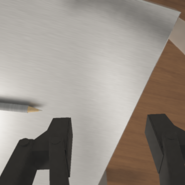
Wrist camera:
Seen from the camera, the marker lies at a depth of 363 mm.
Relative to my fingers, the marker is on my left.
